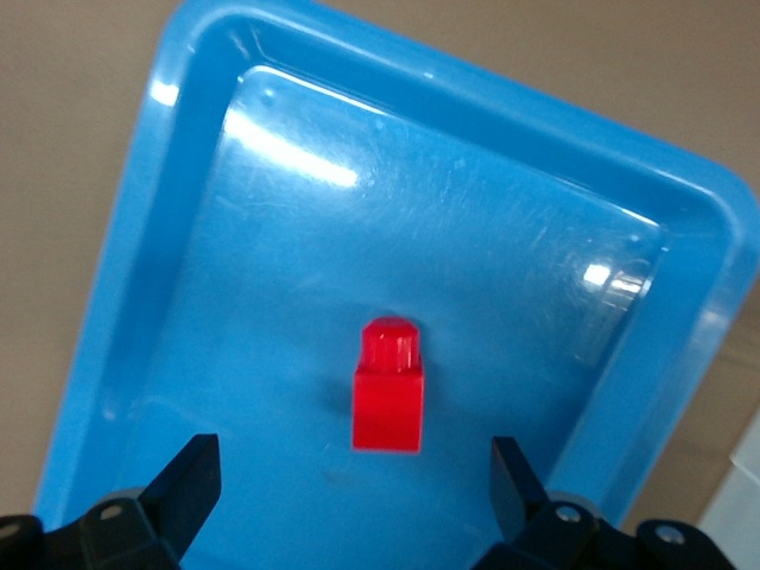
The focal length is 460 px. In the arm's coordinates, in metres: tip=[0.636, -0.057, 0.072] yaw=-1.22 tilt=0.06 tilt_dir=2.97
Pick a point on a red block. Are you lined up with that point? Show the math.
Red block: at (388, 385)
Going straight down, the gripper lands at: (363, 417)
Gap right in the picture ≈ 0.012 m
Gap up in the picture ≈ 0.015 m
Picture right, in the arm's axes = (cos(yaw), sin(yaw)) = (cos(-1.22), sin(-1.22)) = (0.344, -0.939)
Picture up, in the arm's axes = (-sin(yaw), cos(yaw)) = (0.939, 0.344)
Move = gap right · picture right + gap up · picture up = 0.012 · (0.344, -0.939) + 0.015 · (0.939, 0.344) = (0.018, -0.006) m
Goal = tip + move = (0.636, -0.057) + (0.018, -0.006) = (0.654, -0.063) m
Length of the move = √(0.018² + (-0.006)²) = 0.019 m
Lined up (within 0.02 m)? 0.019 < 0.02, so yes
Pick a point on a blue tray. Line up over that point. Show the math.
Blue tray: at (168, 238)
Going straight down, the gripper lands at: (363, 417)
Gap right in the picture ≈ -0.091 m
Gap up in the picture ≈ 0.081 m
Picture right, in the arm's axes = (cos(yaw), sin(yaw)) = (cos(-1.22), sin(-1.22)) = (0.344, -0.939)
Picture up, in the arm's axes = (-sin(yaw), cos(yaw)) = (0.939, 0.344)
Move = gap right · picture right + gap up · picture up = -0.091 · (0.344, -0.939) + 0.081 · (0.939, 0.344) = (0.045, 0.113) m
Goal = tip + move = (0.636, -0.057) + (0.045, 0.113) = (0.681, 0.056) m
Length of the move = √(0.045² + 0.113²) = 0.122 m
Lined up before the move (within 0.02 m)? 0.122 ≥ 0.02, so no
